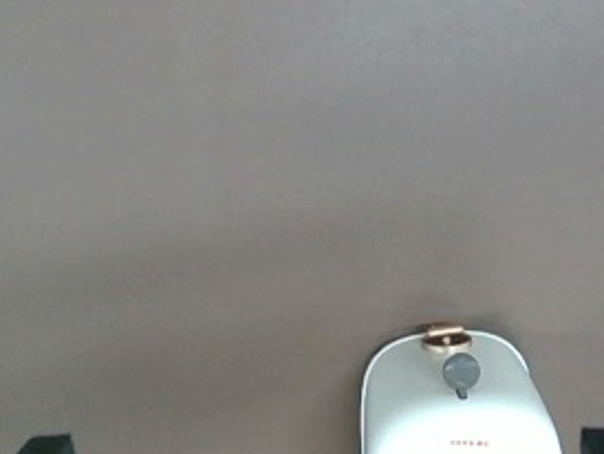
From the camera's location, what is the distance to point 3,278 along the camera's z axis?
731mm

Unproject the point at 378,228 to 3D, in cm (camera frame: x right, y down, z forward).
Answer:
(6.2, 0.0, 69.4)

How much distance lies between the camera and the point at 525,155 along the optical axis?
67.2cm

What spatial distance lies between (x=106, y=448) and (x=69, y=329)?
0.344 feet

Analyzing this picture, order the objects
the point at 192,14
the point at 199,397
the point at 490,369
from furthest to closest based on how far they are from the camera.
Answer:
the point at 199,397 > the point at 192,14 > the point at 490,369

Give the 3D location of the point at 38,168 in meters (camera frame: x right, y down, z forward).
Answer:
(-0.211, -0.049, 0.712)

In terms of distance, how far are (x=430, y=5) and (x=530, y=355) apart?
297mm

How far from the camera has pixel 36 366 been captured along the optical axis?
2.435 ft

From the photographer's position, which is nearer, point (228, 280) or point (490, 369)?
point (490, 369)

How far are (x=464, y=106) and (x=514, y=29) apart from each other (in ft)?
0.241

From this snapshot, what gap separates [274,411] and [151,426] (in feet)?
0.339

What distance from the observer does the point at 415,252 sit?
0.694 metres

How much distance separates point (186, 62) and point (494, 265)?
298mm

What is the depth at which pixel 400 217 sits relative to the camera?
0.690m

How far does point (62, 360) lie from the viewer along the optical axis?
2.424ft

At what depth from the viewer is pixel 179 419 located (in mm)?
739

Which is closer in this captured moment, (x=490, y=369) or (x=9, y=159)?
(x=490, y=369)

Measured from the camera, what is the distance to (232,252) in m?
0.709

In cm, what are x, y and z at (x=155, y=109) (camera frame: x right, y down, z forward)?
(-11.6, -9.6, 69.4)

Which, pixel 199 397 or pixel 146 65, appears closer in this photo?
pixel 146 65

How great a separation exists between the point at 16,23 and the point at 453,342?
0.428 meters

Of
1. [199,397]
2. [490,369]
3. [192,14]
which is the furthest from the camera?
[199,397]

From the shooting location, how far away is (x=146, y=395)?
0.737 meters
